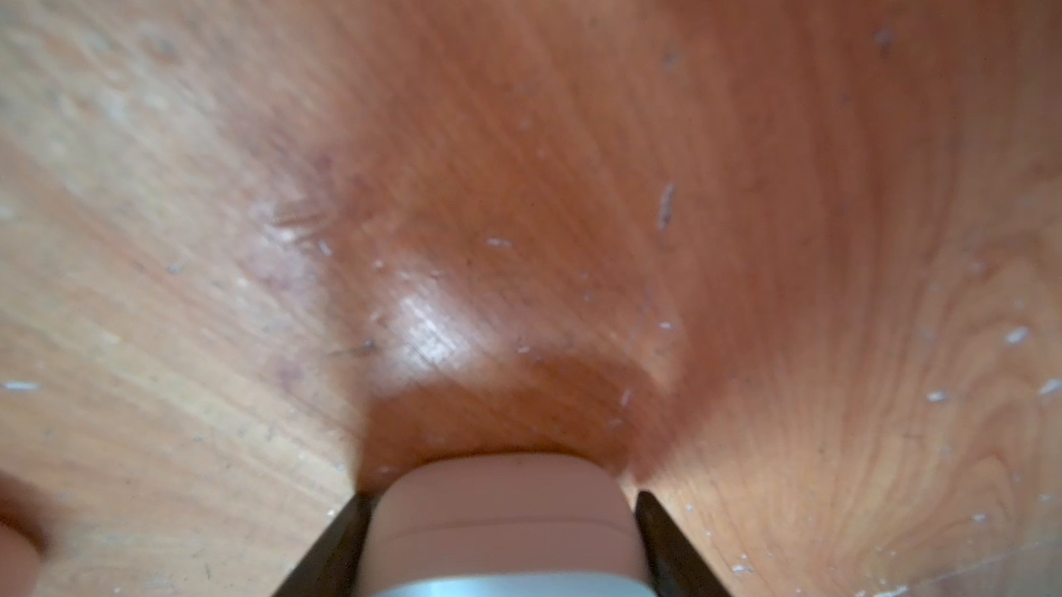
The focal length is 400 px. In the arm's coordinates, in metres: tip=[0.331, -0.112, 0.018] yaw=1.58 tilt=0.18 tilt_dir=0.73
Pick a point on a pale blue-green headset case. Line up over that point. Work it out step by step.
Pale blue-green headset case: at (502, 533)
Where the gripper would land: (500, 513)
Error right in the image ≈ -0.002 m
Error up in the image ≈ 0.024 m (as if seen from straight overhead; perspective puts the point's pixel below the landing spot)
Image right, in the arm's axes = (cos(yaw), sin(yaw)) = (cos(1.58), sin(1.58)) = (-0.009, 1.000)
Image up, in the arm's axes = (-sin(yaw), cos(yaw)) = (-1.000, -0.009)
Move = error right × image right + error up × image up = -0.002 × (-0.009, 1.000) + 0.024 × (-1.000, -0.009) = (-0.024, -0.002) m
Target = tip + move = (0.331, -0.112) + (-0.024, -0.002) = (0.307, -0.114) m
Distance to move = √((-0.024)² + (-0.002)²) = 0.024 m
Already lined up (within 0.02 m)? 0.024 ≥ 0.02, so no
